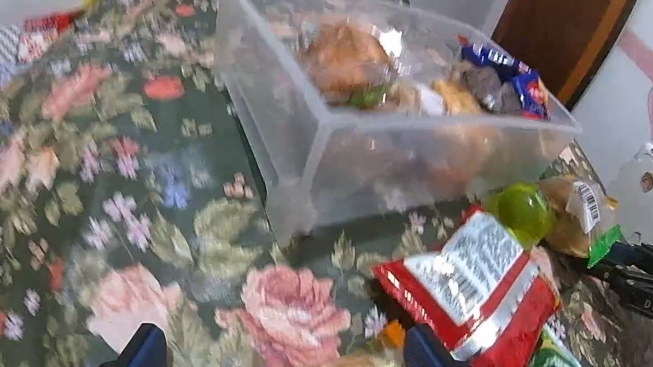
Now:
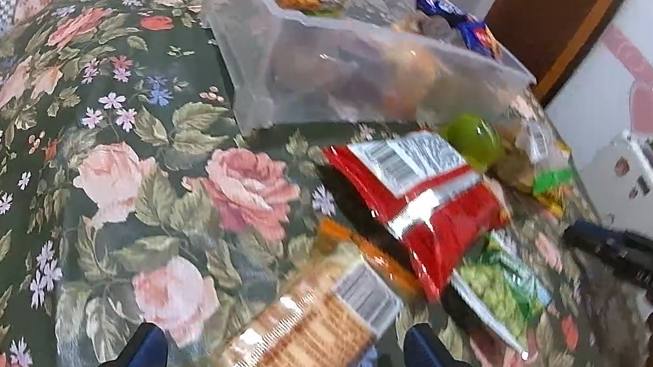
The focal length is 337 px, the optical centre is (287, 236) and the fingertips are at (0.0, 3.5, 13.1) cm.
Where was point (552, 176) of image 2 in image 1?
[603, 241]
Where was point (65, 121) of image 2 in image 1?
[69, 237]
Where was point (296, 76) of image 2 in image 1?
[342, 174]
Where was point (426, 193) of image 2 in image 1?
[490, 314]
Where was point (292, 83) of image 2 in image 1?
[338, 180]
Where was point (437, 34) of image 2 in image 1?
[484, 87]
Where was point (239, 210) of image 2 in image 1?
[285, 351]
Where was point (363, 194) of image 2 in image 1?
[422, 318]
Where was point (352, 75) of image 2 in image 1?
[405, 163]
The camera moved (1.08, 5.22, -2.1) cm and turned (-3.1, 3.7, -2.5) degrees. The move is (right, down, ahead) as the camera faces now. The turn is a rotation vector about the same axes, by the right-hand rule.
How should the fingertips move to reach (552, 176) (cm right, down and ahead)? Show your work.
Match in image 1: (603, 241)
Lens distortion: too large to triangulate
Depth by eye ≈ 19.2 cm
Right of the camera ≈ 19.9 cm
Down from the camera ≈ -4.5 cm
From the fingertips = (right, down, depth) − fingertips = (19.9, -4.5, 19.2) − (0.0, 3.5, 13.1) = (19.9, -8.0, 6.1) cm
Between the fingers? no
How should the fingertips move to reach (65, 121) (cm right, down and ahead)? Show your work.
Match in image 1: (69, 237)
Lens distortion: too large to triangulate
Depth by eye ≈ 15.3 cm
Right of the camera ≈ -12.6 cm
Down from the camera ≈ -6.5 cm
From the fingertips = (right, down, depth) − fingertips = (-12.6, -6.5, 15.3) − (0.0, 3.5, 13.1) = (-12.6, -10.0, 2.2) cm
Between the fingers? no
